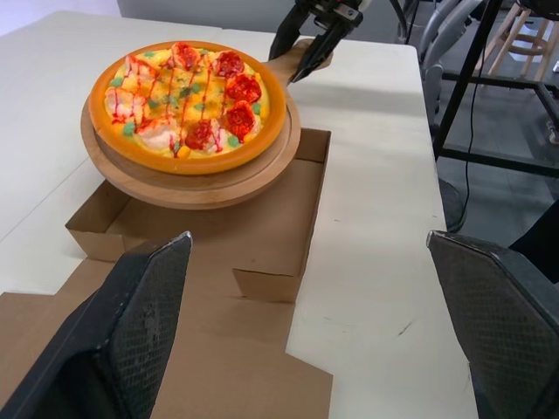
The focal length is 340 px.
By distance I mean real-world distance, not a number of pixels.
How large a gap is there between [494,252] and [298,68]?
1.133ft

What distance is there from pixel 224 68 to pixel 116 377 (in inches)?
12.04

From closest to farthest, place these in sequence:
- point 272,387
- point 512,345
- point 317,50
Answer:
point 512,345 < point 272,387 < point 317,50

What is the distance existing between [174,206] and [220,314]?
9.1 cm

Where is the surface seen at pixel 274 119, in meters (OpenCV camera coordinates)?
(-0.006, -0.079, 0.300)

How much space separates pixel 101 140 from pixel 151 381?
25.4 centimetres

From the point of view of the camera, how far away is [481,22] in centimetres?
91.7

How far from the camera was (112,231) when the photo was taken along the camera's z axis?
31.6 cm

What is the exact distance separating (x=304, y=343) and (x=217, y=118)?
0.194m

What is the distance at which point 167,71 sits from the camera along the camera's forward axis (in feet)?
1.030

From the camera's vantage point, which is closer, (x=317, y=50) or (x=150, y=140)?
(x=150, y=140)

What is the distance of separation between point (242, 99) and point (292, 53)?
0.123 metres

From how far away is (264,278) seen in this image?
0.244 metres

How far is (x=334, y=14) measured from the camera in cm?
34.7

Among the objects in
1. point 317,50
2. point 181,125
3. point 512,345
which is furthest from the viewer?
point 317,50

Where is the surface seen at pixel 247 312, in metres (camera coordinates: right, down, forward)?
(-0.026, 0.080, 0.266)

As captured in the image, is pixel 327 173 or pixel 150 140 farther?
pixel 327 173

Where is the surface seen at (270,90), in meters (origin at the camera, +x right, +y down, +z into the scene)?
(-0.010, -0.111, 0.319)

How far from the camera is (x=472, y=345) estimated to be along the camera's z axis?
0.256 ft

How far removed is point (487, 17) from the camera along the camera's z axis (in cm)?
89.3

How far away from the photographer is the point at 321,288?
29.0 cm

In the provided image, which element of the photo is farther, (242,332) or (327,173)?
(327,173)

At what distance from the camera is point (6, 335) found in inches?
9.75
